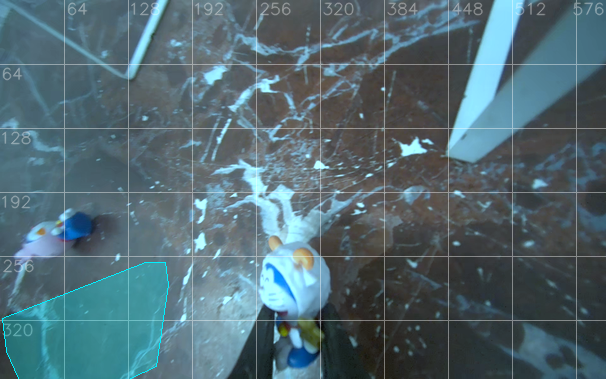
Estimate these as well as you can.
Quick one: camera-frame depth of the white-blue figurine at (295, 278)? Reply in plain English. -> Estimated at 7.8cm.
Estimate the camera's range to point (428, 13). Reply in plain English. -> 12.4cm, roughly.
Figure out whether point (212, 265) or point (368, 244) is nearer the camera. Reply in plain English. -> Point (368, 244) is in front.
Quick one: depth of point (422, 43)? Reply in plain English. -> Maybe 12.2cm.
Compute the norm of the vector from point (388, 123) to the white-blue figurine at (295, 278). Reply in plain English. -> The distance is about 9.3cm.
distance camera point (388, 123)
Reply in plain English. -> Its depth is about 12.0cm.
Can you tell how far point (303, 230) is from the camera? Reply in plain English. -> It's about 12.4cm away.
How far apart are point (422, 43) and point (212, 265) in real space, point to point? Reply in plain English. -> I get 18.0cm.
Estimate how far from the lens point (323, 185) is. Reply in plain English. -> Approximately 12.5cm.
